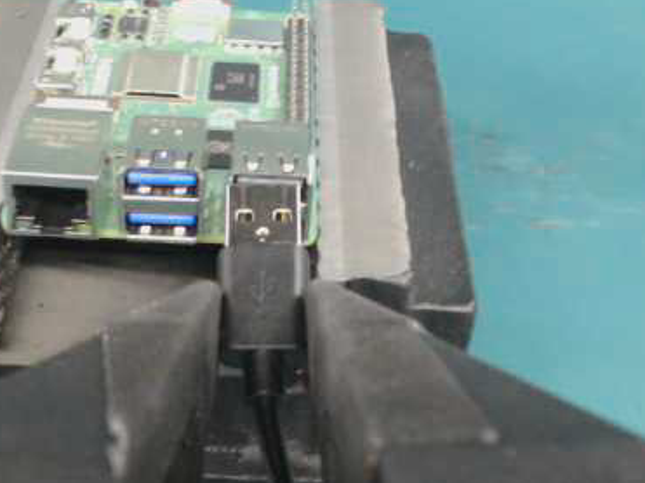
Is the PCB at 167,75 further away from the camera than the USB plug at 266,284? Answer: Yep
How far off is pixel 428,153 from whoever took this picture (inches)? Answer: Roughly 9.3 inches from the viewpoint.
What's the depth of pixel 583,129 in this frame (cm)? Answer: The camera is 33.6 centimeters from pixel 583,129.
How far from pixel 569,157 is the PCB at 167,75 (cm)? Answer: 13.6 centimeters or so.
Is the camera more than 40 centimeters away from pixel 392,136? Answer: Nope
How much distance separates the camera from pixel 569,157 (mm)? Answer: That's 324 millimeters.
